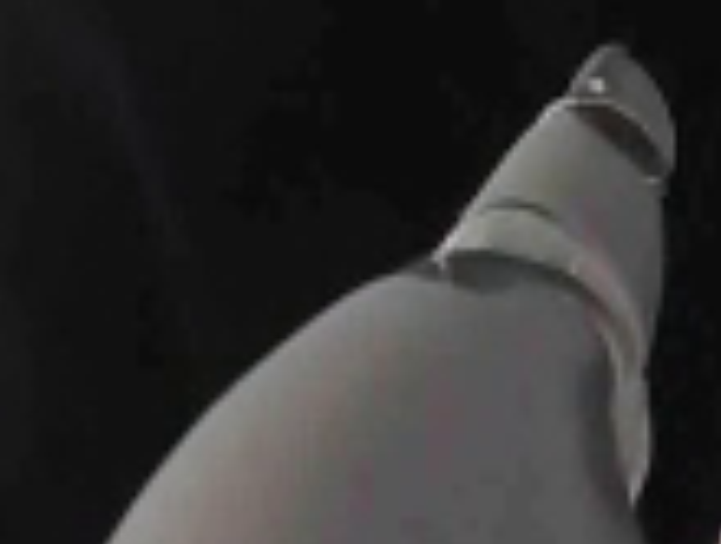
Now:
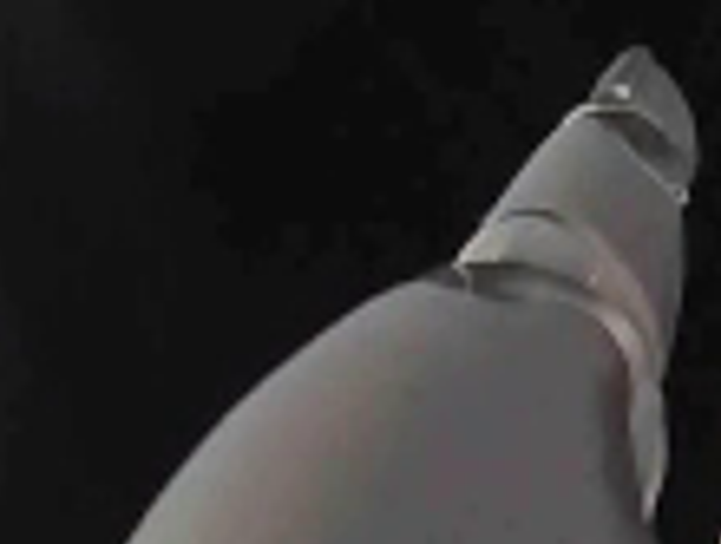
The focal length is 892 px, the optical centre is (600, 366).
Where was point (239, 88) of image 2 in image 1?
[273, 110]
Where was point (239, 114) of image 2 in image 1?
[274, 136]
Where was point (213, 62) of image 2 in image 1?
[247, 84]
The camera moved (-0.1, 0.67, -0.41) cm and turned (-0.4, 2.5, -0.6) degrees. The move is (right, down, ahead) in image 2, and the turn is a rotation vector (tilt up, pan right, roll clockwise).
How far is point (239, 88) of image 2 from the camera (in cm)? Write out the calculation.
Same point in image 1: (273, 110)
Lens distortion: too large to triangulate
Depth by eye ≈ 71.3 cm
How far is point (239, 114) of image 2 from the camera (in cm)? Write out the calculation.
Same point in image 1: (274, 136)
Lens distortion: too large to triangulate
Depth by eye ≈ 70.9 cm
